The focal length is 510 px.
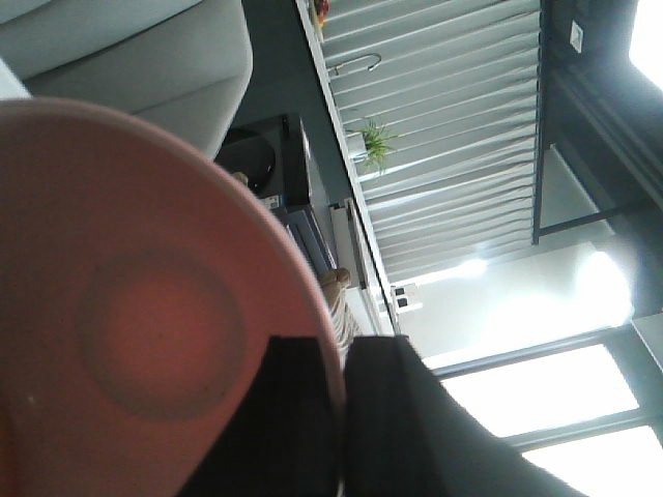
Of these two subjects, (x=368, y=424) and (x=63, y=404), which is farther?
(x=63, y=404)

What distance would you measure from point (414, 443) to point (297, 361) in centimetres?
3.1

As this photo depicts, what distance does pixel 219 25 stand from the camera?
1028mm

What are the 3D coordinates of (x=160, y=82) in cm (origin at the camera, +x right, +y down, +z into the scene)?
(-33.3, -30.5, 101.4)

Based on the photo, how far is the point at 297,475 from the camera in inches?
3.02

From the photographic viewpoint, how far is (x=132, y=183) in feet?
0.460

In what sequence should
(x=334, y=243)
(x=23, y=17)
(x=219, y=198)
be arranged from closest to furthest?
(x=219, y=198), (x=23, y=17), (x=334, y=243)

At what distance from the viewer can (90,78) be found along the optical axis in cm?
98.9

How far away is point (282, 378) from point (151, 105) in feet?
3.380

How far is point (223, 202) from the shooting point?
13.1cm

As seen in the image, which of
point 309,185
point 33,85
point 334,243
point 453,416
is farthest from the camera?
point 334,243

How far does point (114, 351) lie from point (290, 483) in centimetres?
11.3

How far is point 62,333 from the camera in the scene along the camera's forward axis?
0.549 feet

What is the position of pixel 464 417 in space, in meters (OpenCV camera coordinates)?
(0.023, 0.030, 0.086)

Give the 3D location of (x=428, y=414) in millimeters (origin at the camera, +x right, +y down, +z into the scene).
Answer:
(17, 30, 87)

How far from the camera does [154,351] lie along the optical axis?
165 millimetres

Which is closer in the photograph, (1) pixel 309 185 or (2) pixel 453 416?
(2) pixel 453 416

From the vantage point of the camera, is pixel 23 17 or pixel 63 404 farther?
pixel 23 17

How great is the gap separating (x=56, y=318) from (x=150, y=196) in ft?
0.192

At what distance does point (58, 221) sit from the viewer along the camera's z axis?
0.496ft

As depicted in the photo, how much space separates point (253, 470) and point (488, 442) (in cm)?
3.7

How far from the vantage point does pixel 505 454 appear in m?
0.078
